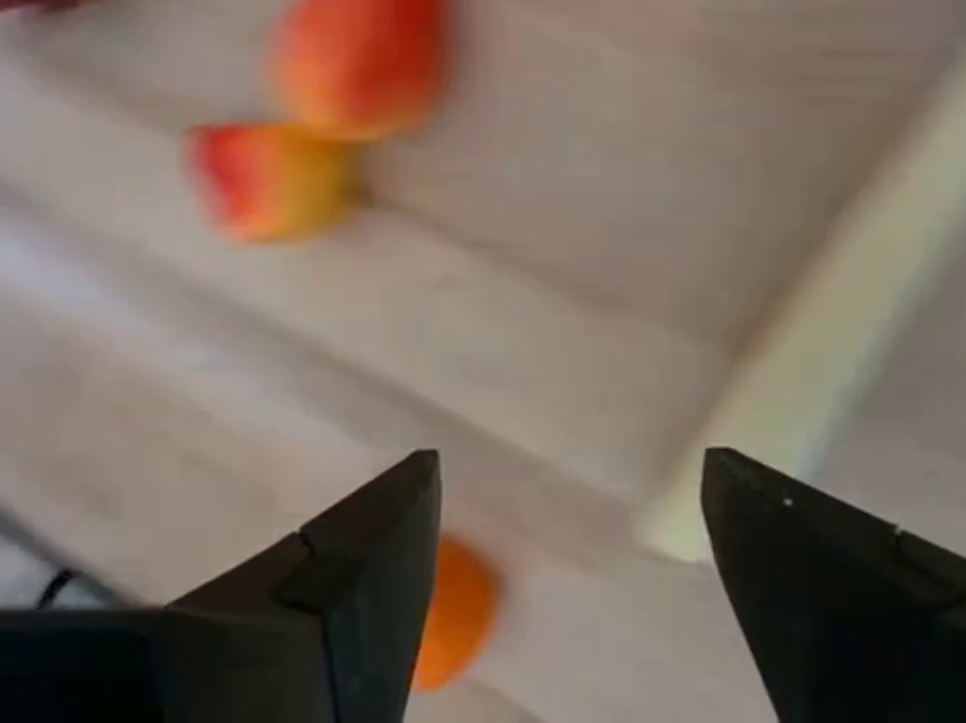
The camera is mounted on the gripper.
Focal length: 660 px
Do you know how far the fingertips are from the small orange located at (465, 598)? Tell me briefly.
Answer: Distance is 8.7 cm.
Compute the x-y correction (end-effector frame, no approach) needed to point the gripper at the pale knife handle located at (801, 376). Tell me briefly.
Answer: You'd go 4.4 cm to the right and 1.1 cm up.
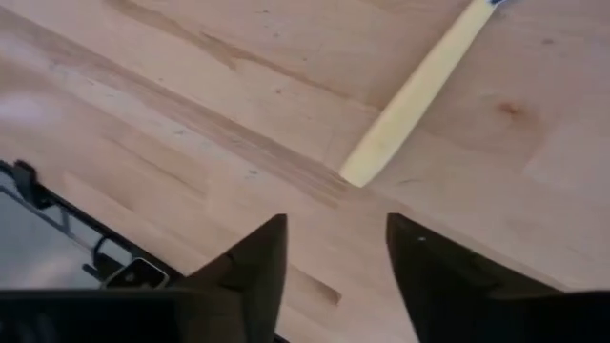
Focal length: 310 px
Do you know how far the fingertips are from the knife handle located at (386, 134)? Tell me briefly.
Answer: Distance is 8.0 cm.
